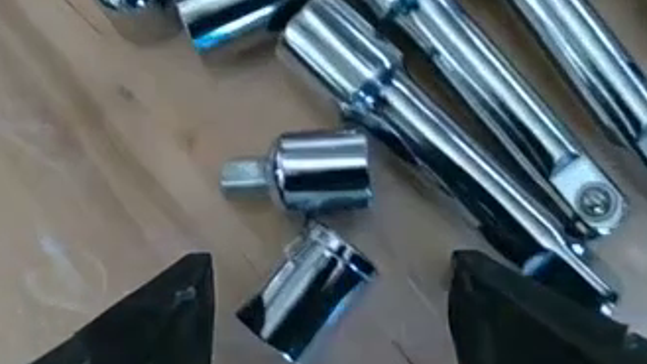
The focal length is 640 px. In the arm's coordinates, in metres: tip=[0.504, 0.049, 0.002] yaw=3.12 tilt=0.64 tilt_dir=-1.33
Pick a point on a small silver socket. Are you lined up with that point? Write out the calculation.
Small silver socket: pixel (305, 291)
Going straight down, the gripper lands at: (340, 277)
Error right in the picture ≈ -0.006 m
Error up in the picture ≈ -0.003 m
Picture right, in the arm's axes = (cos(yaw), sin(yaw)) = (cos(3.12), sin(3.12)) = (-1.000, 0.022)
Picture up, in the arm's axes = (-sin(yaw), cos(yaw)) = (-0.022, -1.000)
Move = error right × picture right + error up × picture up = -0.006 × (-1.000, 0.022) + (-0.003) × (-0.022, -1.000) = (0.006, 0.003) m
Target = tip + move = (0.504, 0.049) + (0.006, 0.003) = (0.510, 0.052) m
Distance to move = √(0.006² + 0.003²) = 0.007 m
Lined up (within 0.02 m)? 0.007 < 0.02, so yes
